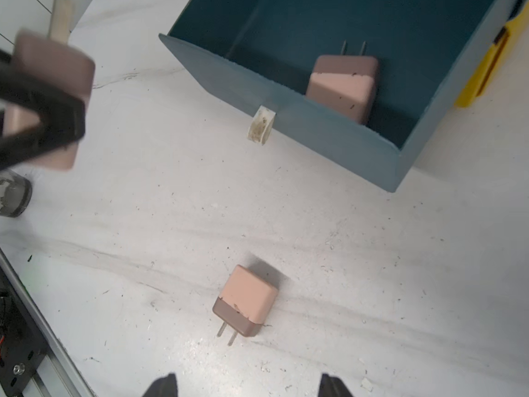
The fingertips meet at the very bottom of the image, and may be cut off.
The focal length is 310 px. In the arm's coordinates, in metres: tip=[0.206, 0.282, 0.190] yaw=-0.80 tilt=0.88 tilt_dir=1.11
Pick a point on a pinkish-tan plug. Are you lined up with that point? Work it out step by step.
Pinkish-tan plug: at (244, 303)
Spot straight below the gripper: (332, 360)
Gap right in the picture ≈ -0.066 m
Gap up in the picture ≈ 0.041 m
Picture right, in the arm's axes = (cos(yaw), sin(yaw)) = (cos(-0.80), sin(-0.80)) = (0.697, -0.717)
Picture up, in the arm's axes = (-sin(yaw), cos(yaw)) = (0.717, 0.697)
Move = gap right · picture right + gap up · picture up = -0.066 · (0.697, -0.717) + 0.041 · (0.717, 0.697) = (-0.017, 0.076) m
Target = tip + move = (0.206, 0.282) + (-0.017, 0.076) = (0.189, 0.358) m
Length of the move = √((-0.017)² + 0.076²) = 0.078 m
Lined up (within 0.02 m)? 0.078 ≥ 0.02, so no
